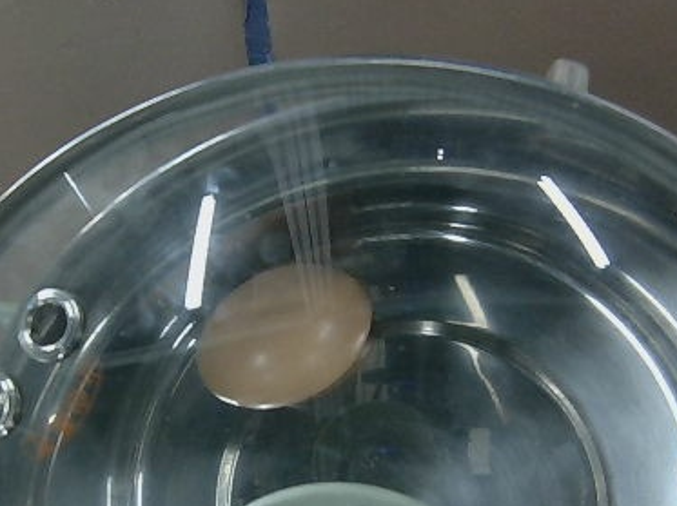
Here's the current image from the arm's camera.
[request] Determine the physical width of the light-brown egg seen at <285, 334>.
[reply] Approx. 6 cm.
